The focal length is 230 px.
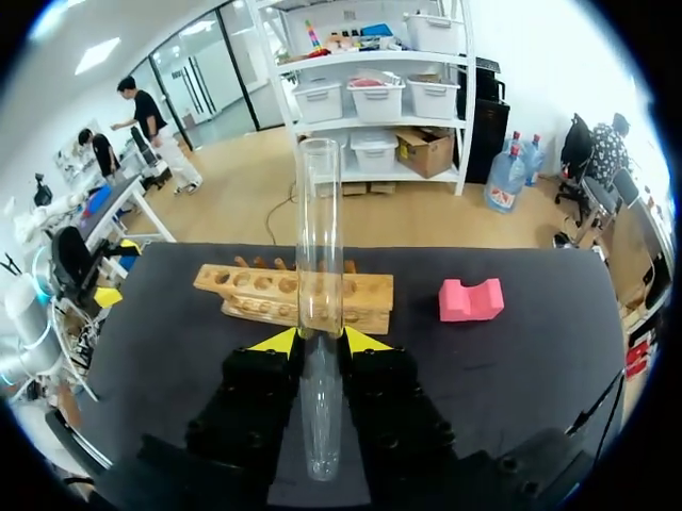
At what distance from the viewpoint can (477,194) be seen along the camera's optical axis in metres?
1.40

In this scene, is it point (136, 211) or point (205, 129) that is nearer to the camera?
point (136, 211)

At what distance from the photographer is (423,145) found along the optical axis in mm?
1162

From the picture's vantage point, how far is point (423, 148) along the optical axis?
1203 mm

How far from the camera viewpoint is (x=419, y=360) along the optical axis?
22.6 centimetres

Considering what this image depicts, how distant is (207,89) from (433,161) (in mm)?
3719

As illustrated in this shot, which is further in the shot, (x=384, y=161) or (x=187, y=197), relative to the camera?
(x=187, y=197)

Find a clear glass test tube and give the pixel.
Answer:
(320, 266)

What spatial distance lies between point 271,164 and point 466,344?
2421 mm

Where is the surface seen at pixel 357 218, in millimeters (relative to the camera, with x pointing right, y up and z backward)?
(199, 193, -1480)

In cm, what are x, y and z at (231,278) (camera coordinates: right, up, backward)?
(-11.3, -3.6, -24.8)

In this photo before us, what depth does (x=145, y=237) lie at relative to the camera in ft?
6.17

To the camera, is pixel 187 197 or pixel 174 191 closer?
pixel 187 197

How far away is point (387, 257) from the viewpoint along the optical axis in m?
0.33

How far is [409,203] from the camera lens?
57.79 inches

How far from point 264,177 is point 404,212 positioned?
4.654ft

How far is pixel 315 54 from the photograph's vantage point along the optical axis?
39.34 inches

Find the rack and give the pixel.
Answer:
(293, 296)

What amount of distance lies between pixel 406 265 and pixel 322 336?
0.793 feet
